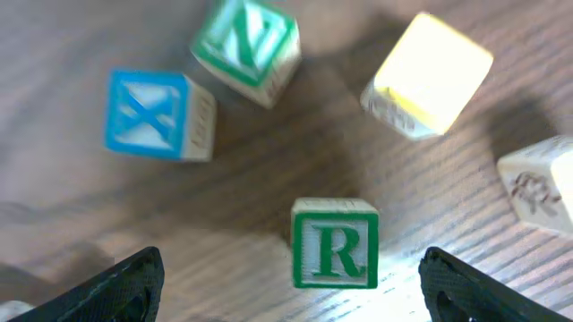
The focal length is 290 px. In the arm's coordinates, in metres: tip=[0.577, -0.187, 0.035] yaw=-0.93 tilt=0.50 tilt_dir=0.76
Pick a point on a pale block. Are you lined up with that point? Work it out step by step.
Pale block: at (535, 169)
Going straight down, the gripper lands at: (287, 258)
Gap right in the picture ≈ 0.089 m
Gap up in the picture ≈ 0.032 m
Picture right, in the arm's axes = (cos(yaw), sin(yaw)) = (cos(-0.93), sin(-0.93)) = (0.598, -0.802)
Picture up, in the arm's axes = (-sin(yaw), cos(yaw)) = (0.802, 0.598)
Move = gap right × picture right + gap up × picture up = 0.089 × (0.598, -0.802) + 0.032 × (0.802, 0.598) = (0.079, -0.052) m
Target = tip + move = (0.577, -0.187) + (0.079, -0.052) = (0.656, -0.239) m
Distance to move = √(0.079² + (-0.052)²) = 0.095 m
Lined up (within 0.02 m)? 0.095 ≥ 0.02, so no
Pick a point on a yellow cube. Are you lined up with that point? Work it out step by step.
Yellow cube: at (432, 72)
Going straight down, the gripper lands at: (287, 258)
Gap right in the picture ≈ 0.049 m
Gap up in the picture ≈ 0.064 m
Picture right, in the arm's axes = (cos(yaw), sin(yaw)) = (cos(-0.93), sin(-0.93)) = (0.598, -0.802)
Picture up, in the arm's axes = (-sin(yaw), cos(yaw)) = (0.802, 0.598)
Move = gap right × picture right + gap up × picture up = 0.049 × (0.598, -0.802) + 0.064 × (0.802, 0.598) = (0.081, -0.001) m
Target = tip + move = (0.577, -0.187) + (0.081, -0.001) = (0.658, -0.188) m
Distance to move = √(0.081² + (-0.001)²) = 0.081 m
Lined up (within 0.02 m)? 0.081 ≥ 0.02, so no
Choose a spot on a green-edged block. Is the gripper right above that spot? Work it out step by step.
Green-edged block: at (335, 223)
Going straight down, the gripper lands at: (287, 258)
Gap right in the picture ≈ 0.017 m
Gap up in the picture ≈ 0.012 m
Picture right, in the arm's axes = (cos(yaw), sin(yaw)) = (cos(-0.93), sin(-0.93)) = (0.598, -0.802)
Picture up, in the arm's axes = (-sin(yaw), cos(yaw)) = (0.802, 0.598)
Move = gap right × picture right + gap up × picture up = 0.017 × (0.598, -0.802) + 0.012 × (0.802, 0.598) = (0.020, -0.006) m
Target = tip + move = (0.577, -0.187) + (0.020, -0.006) = (0.597, -0.193) m
Distance to move = √(0.020² + (-0.006)²) = 0.021 m
Lined up (within 0.02 m)? 0.021 ≥ 0.02, so no
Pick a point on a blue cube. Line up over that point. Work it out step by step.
Blue cube: at (162, 113)
Going straight down, the gripper lands at: (287, 258)
Gap right in the picture ≈ -0.046 m
Gap up in the picture ≈ 0.050 m
Picture right, in the arm's axes = (cos(yaw), sin(yaw)) = (cos(-0.93), sin(-0.93)) = (0.598, -0.802)
Picture up, in the arm's axes = (-sin(yaw), cos(yaw)) = (0.802, 0.598)
Move = gap right × picture right + gap up × picture up = -0.046 × (0.598, -0.802) + 0.050 × (0.802, 0.598) = (0.013, 0.067) m
Target = tip + move = (0.577, -0.187) + (0.013, 0.067) = (0.590, -0.120) m
Distance to move = √(0.013² + 0.067²) = 0.068 m
Already lined up (within 0.02 m)? 0.068 ≥ 0.02, so no
